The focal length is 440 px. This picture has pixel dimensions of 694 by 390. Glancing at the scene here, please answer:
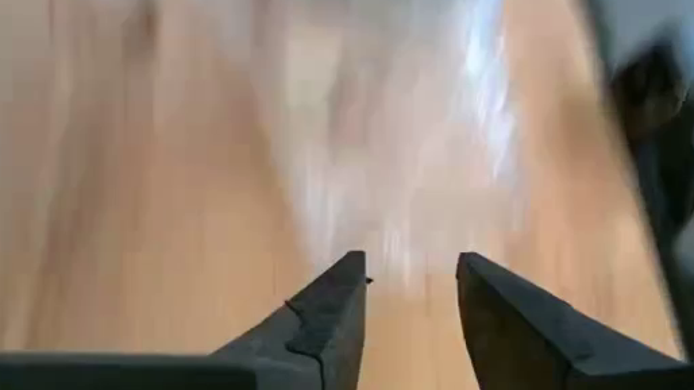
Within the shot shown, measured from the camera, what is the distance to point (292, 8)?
0.827 ft

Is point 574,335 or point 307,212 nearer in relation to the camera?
point 574,335

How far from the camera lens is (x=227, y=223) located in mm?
205

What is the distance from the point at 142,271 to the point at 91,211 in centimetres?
3.6

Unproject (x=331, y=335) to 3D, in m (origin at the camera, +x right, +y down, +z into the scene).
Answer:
(-0.002, 0.021, 0.065)

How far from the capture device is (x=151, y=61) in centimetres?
22.4

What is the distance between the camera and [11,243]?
18.5 cm

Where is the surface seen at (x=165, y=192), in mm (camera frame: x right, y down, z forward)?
(-84, -1, 204)

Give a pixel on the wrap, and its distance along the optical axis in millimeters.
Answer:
(385, 126), 239 millimeters

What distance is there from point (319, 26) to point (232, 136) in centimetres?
8.6

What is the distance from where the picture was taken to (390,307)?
0.206 meters

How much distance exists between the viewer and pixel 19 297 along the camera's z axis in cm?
17.9

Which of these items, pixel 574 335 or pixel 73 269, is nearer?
pixel 574 335

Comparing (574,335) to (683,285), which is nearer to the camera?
(574,335)

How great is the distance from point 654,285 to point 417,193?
5.75 inches

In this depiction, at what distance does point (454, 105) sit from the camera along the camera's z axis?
0.252m

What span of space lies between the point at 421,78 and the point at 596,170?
119mm

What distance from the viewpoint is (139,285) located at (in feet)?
0.619
